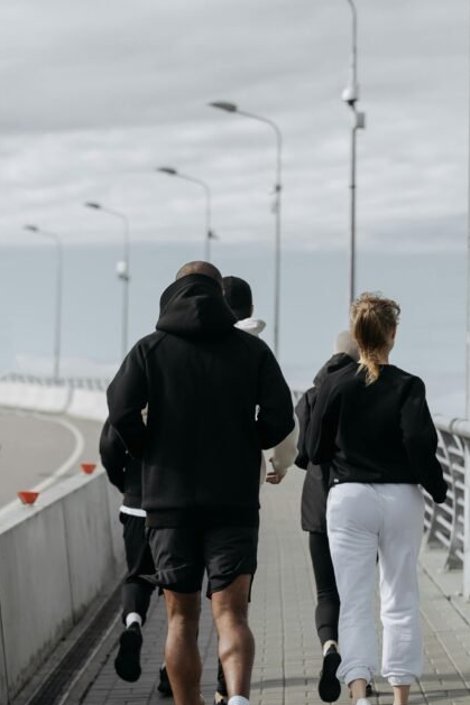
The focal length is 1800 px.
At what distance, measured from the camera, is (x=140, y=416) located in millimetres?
6756

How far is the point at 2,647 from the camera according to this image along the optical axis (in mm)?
8413

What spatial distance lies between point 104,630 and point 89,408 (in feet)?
156

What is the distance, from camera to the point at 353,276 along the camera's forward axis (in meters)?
32.4

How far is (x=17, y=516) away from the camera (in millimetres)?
9710

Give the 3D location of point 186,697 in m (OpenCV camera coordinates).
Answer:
(-0.19, 1.33, 6.88)

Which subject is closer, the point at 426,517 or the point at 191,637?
the point at 191,637

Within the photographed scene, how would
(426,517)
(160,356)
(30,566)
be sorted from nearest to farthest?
(160,356), (30,566), (426,517)

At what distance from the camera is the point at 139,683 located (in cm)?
889

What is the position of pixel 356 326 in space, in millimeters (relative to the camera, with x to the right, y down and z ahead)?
(486, -104, 7236)

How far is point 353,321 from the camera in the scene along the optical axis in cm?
727

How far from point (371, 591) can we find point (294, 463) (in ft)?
2.79

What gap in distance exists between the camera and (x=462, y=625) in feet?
35.7

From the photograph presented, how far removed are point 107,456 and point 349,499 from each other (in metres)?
1.01

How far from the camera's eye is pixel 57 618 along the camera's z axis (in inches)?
410

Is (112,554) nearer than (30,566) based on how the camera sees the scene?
No

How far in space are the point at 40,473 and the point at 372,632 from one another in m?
20.5

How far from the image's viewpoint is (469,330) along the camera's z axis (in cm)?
1314

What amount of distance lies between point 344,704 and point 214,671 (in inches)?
47.1

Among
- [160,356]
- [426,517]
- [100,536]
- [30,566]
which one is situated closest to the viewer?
[160,356]

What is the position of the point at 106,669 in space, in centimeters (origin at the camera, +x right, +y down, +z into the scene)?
(-67, 165, 936)

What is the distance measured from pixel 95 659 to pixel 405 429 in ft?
10.8

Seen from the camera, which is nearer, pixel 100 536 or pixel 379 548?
pixel 379 548
